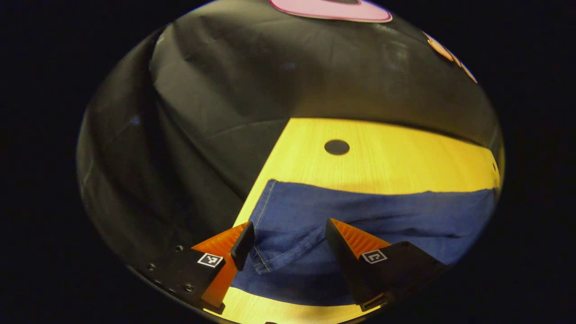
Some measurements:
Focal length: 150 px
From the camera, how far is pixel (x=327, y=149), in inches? around 13 inches
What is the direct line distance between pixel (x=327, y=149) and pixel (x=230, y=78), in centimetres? around 35 centimetres
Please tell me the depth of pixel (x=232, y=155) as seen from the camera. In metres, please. around 0.56 metres
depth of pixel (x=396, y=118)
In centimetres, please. around 29 centimetres
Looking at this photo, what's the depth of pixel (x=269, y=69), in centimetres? around 28 centimetres
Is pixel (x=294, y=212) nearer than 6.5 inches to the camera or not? no
